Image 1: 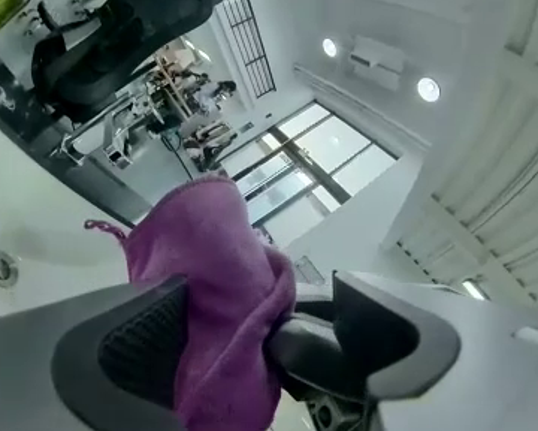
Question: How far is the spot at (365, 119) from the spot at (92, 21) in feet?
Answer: The actual distance between the spot at (365, 119) and the spot at (92, 21) is close to 19 feet.

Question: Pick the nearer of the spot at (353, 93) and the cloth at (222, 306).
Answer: The spot at (353, 93) and the cloth at (222, 306) differ in depth, and the closer of them is the cloth at (222, 306).

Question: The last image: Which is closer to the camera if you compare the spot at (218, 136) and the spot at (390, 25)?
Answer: Depth-wise, of the spot at (218, 136) and the spot at (390, 25), the nearer is the spot at (390, 25).

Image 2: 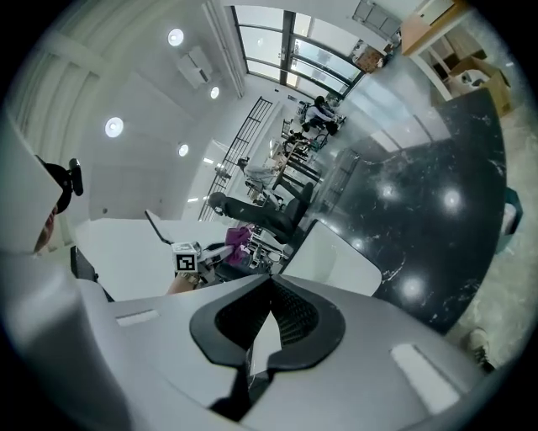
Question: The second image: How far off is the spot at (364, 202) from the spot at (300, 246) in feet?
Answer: A string stretched from the spot at (300, 246) to the spot at (364, 202) would measure 1 foot.

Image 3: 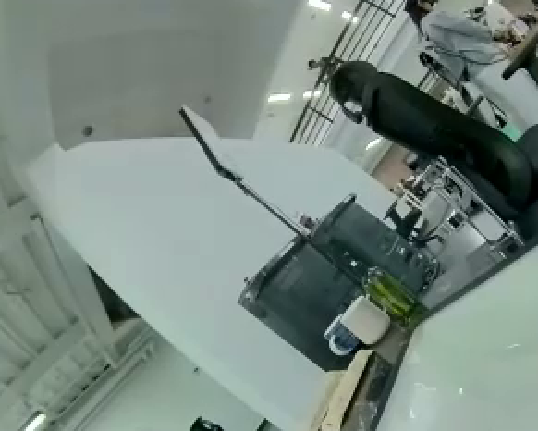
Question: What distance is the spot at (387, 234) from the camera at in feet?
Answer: In this image, the depth of the spot at (387, 234) is roughly 7 feet.

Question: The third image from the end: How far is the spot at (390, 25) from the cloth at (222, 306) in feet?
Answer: Measured point to point, the spot at (390, 25) and the cloth at (222, 306) are 18 feet apart.

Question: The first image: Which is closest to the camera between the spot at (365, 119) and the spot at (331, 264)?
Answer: In the comparison between the spot at (365, 119) and the spot at (331, 264), the closer to the camera is the spot at (331, 264).

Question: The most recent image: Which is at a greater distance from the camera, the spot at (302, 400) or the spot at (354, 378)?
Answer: When the spot at (302, 400) and the spot at (354, 378) are compared by camera distance, the farther is the spot at (302, 400).

